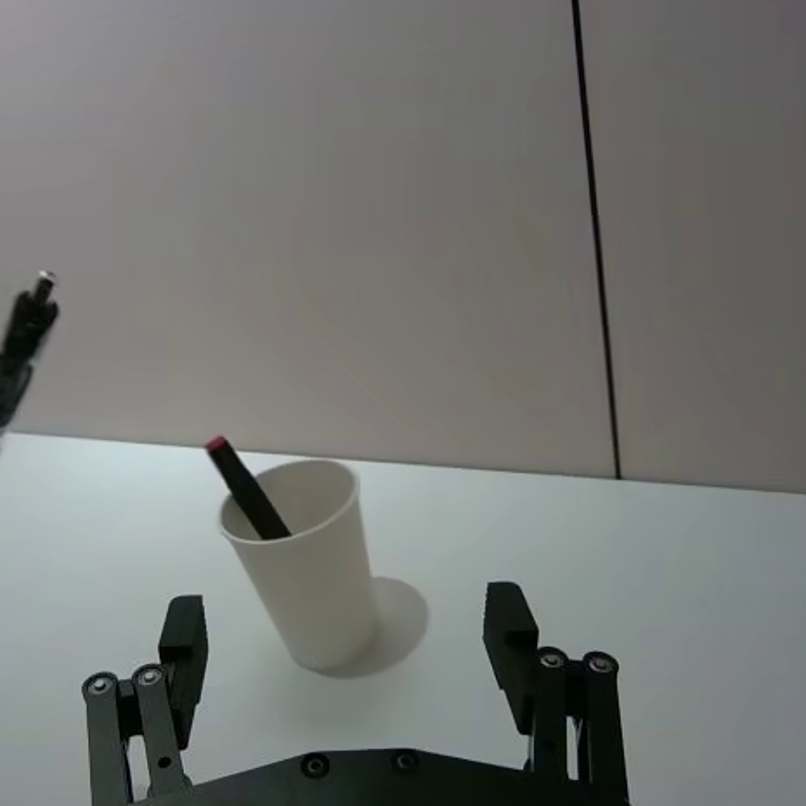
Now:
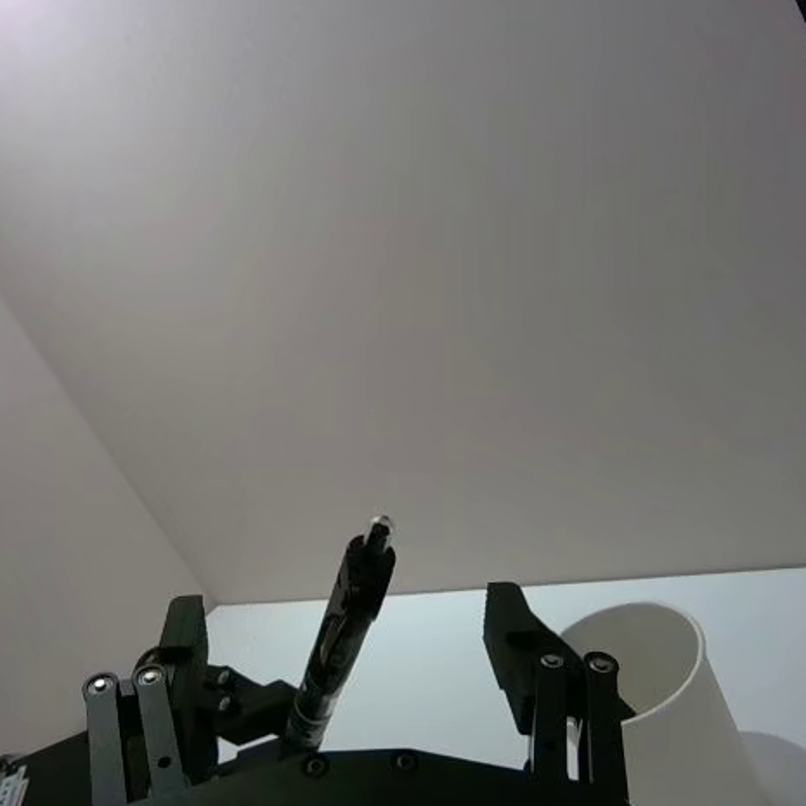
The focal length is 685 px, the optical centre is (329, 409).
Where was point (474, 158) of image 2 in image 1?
[294, 31]
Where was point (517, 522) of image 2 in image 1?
[263, 392]
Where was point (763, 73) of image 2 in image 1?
[536, 40]
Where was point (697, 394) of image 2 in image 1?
[429, 308]
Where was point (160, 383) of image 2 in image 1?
out of view
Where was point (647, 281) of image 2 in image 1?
[412, 197]
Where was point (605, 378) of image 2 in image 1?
[362, 277]
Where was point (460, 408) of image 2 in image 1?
[234, 274]
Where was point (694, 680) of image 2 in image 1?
[341, 517]
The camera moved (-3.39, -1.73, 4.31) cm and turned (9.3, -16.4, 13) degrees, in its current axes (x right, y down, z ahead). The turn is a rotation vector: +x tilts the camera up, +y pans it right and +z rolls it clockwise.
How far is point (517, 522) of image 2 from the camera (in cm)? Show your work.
In image 1: (263, 392)
Lens distortion: small
Corrected for the turn = (263, 392) rotated by (-9.3, 16.4, -13) degrees = (471, 497)
Parallax in x = 471 - 517 = -46 px
Pixels from centre = 471 - 329 = 142 px
Depth = (focal length · move right - pixels from centre · move ahead) / parallax = (685 · (-3.39) - 142 · 4.31) / (-46) = (-2322.15 - 612.02) / (-46) = -2934.17 / (-46) = 63.8 cm
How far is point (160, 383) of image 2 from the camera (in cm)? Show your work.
In image 1: out of view, so can't triangulate
Estimated depth ≈ 82.9 cm
